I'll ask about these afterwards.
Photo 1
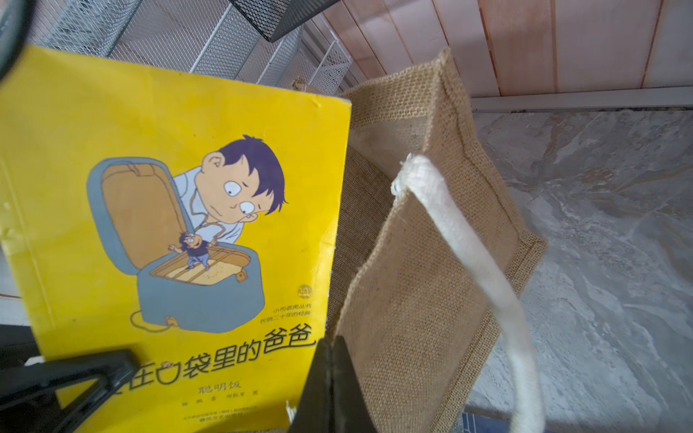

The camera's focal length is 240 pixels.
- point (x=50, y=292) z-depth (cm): 10.2
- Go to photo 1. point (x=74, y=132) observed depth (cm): 9.0
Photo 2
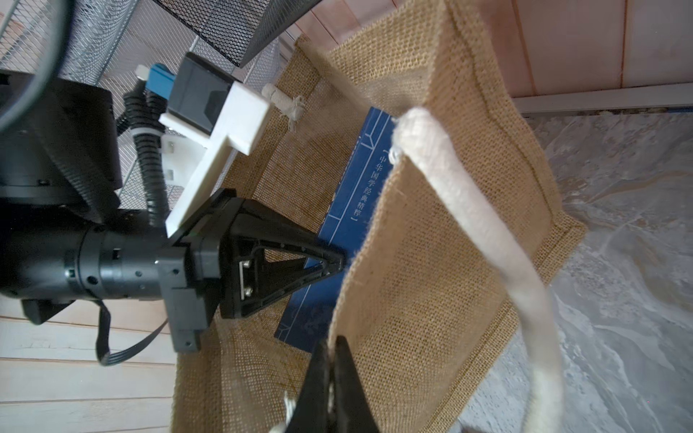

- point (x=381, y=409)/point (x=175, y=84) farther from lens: point (x=381, y=409)
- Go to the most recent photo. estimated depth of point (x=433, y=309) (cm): 15.6
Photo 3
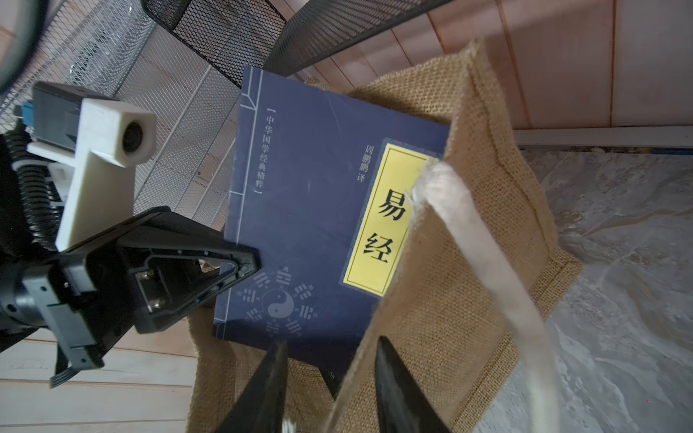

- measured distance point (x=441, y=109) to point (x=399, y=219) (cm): 5.7
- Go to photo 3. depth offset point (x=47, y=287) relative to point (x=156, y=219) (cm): -3.7
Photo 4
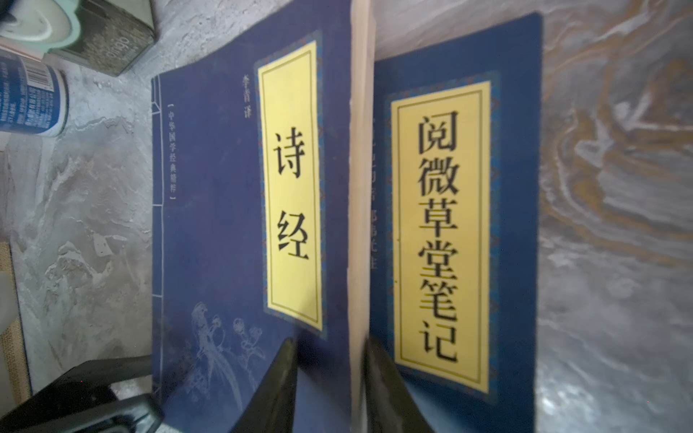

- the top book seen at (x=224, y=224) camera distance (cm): 12.0
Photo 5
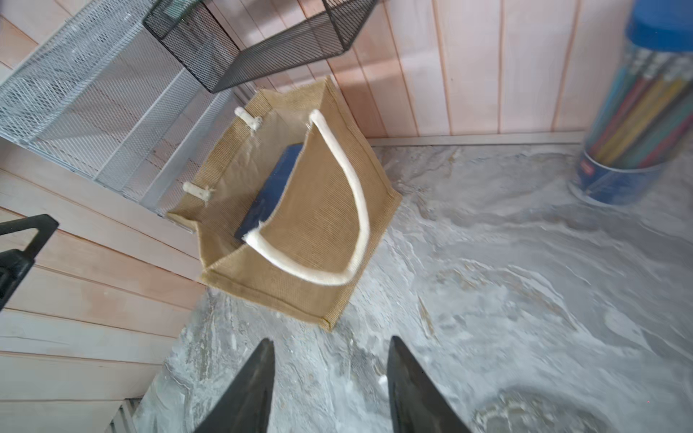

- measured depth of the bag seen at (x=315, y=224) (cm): 32.2
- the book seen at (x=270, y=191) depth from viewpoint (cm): 41.5
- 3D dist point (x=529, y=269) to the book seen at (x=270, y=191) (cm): 38.2
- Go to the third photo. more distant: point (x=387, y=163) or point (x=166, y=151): point (x=166, y=151)
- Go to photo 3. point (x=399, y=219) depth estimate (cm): 13.9
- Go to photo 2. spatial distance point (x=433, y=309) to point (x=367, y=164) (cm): 9.7
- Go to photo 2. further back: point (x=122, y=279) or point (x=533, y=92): point (x=533, y=92)
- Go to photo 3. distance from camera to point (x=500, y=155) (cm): 12.7
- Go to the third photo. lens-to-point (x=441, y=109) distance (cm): 12.0
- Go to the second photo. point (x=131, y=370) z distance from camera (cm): 48.5
